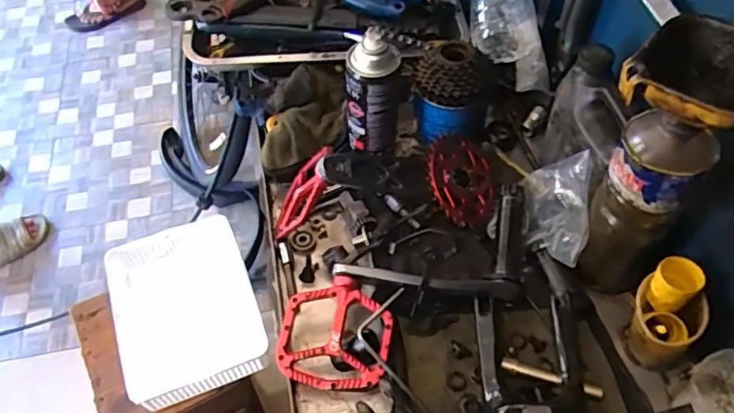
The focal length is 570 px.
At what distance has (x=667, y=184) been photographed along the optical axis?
1.539 feet

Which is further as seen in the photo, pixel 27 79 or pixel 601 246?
pixel 27 79

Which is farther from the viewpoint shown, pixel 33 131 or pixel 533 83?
pixel 33 131

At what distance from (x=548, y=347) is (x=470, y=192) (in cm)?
20.6

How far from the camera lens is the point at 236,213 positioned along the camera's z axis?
175.3cm

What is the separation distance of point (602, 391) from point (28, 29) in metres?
2.542

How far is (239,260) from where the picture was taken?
1.231m

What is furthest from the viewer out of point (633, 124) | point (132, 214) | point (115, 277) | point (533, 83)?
point (132, 214)

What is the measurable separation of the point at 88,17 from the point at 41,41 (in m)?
0.211

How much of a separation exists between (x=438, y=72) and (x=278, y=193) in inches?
10.37

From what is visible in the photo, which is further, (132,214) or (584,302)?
(132,214)

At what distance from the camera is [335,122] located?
751 mm

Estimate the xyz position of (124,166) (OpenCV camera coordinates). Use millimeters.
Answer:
(-821, -135, 1923)

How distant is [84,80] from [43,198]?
54.2 cm

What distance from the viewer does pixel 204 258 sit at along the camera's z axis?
1.220 metres

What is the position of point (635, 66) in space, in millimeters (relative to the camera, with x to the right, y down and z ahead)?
(193, -101, 409)

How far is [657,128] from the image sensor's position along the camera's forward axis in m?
0.476

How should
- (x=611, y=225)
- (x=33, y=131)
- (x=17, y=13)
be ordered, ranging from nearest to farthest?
(x=611, y=225)
(x=33, y=131)
(x=17, y=13)

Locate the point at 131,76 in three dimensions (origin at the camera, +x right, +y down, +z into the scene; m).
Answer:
(-0.889, -0.490, 2.145)

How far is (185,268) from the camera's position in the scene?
1.224 meters

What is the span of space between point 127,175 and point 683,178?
179.9cm

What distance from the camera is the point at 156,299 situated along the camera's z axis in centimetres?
123.2

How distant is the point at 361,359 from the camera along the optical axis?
599mm
